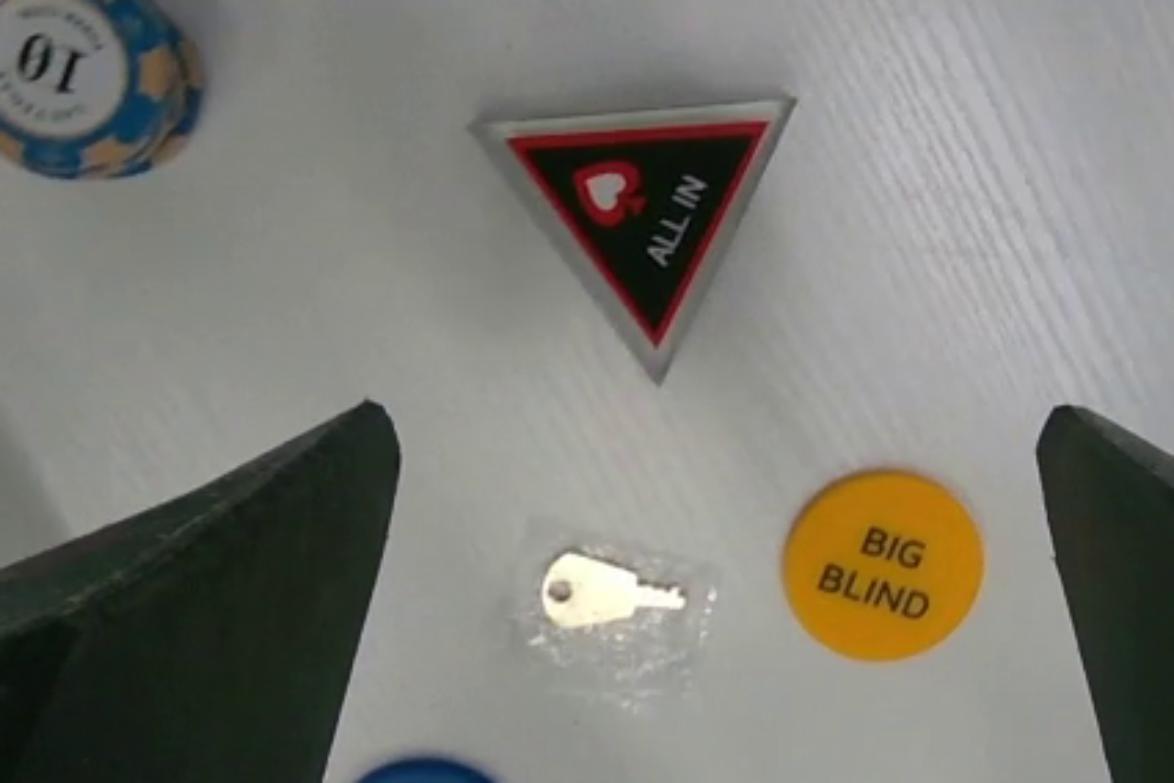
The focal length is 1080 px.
the yellow button located at x=886, y=555 real width	1.9 inches
distance camera to the yellow button located at x=886, y=555	10.3 inches
